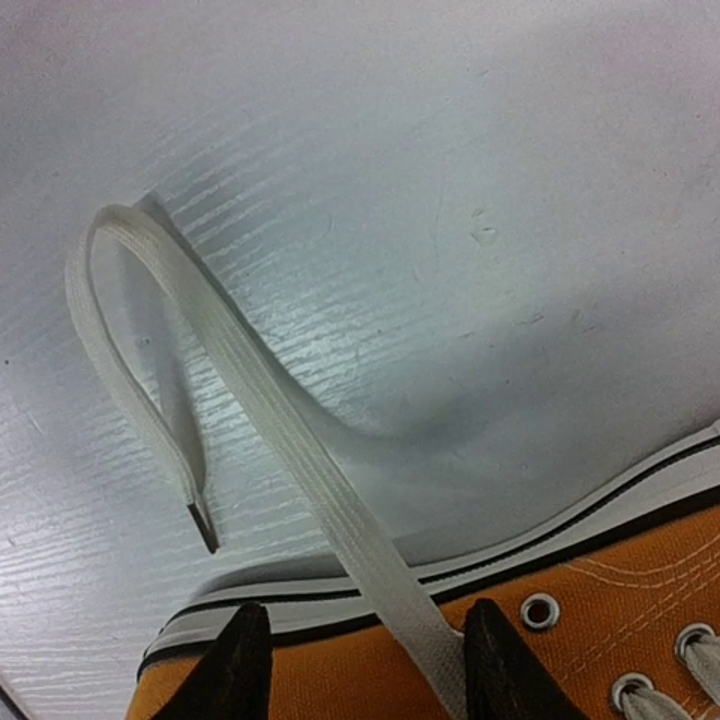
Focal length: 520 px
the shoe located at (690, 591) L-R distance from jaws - Right 6.3 cm.
